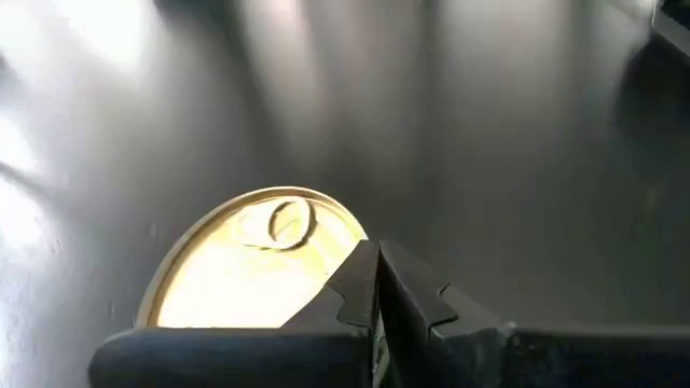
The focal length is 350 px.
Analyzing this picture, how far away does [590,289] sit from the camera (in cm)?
13.6

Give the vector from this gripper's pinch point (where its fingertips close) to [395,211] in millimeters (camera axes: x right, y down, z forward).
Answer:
(13, -12, 58)

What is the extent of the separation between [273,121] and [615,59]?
211mm

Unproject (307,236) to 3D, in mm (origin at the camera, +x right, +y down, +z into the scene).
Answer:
(-18, 18, 163)

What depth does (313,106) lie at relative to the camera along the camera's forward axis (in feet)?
0.718

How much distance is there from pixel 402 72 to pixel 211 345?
22.1cm

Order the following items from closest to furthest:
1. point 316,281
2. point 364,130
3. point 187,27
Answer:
point 316,281 < point 364,130 < point 187,27

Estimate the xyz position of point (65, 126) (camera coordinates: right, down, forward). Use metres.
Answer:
(-0.196, -0.050, 0.240)

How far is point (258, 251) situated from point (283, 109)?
3.93 inches

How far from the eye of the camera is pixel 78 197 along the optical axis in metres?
0.200

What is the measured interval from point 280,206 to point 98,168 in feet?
0.416

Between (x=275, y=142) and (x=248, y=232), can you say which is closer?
(x=248, y=232)

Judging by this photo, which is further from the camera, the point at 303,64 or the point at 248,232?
the point at 303,64

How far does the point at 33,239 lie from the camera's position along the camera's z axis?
0.186 m

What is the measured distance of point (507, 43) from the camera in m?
0.231

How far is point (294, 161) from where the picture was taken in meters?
0.194

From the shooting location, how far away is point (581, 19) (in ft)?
0.772

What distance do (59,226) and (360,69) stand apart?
200 mm

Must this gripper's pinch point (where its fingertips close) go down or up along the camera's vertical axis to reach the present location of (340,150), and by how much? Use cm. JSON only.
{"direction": "up", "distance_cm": 4.5}

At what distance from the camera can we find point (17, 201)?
0.670 feet

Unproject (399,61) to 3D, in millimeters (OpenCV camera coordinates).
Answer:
(35, -91, 233)

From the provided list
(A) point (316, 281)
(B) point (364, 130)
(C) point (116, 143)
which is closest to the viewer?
(A) point (316, 281)

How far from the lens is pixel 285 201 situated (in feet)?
0.570

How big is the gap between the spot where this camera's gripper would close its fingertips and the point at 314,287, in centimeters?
4.9

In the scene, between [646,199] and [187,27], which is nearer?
[646,199]

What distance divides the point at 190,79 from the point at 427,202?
19.6 cm

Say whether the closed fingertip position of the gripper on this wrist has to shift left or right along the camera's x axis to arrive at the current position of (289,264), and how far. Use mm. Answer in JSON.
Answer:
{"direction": "left", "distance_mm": 36}
